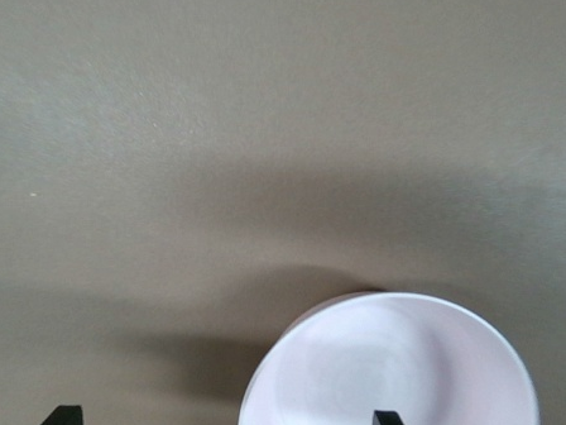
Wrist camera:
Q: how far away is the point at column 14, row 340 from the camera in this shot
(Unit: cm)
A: 21.7cm
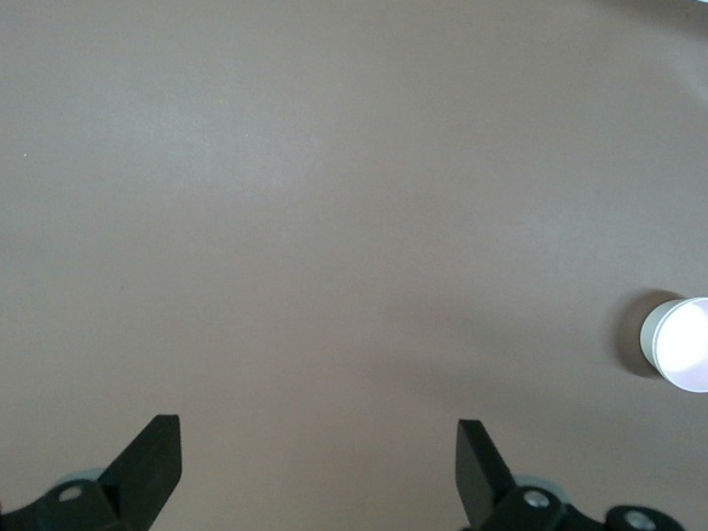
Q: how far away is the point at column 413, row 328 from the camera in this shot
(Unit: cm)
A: 61.3cm
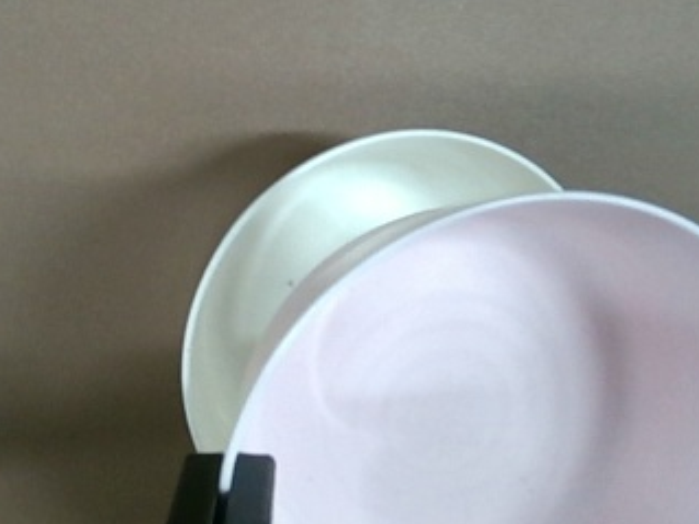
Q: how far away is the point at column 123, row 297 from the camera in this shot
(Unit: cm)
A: 23.2cm
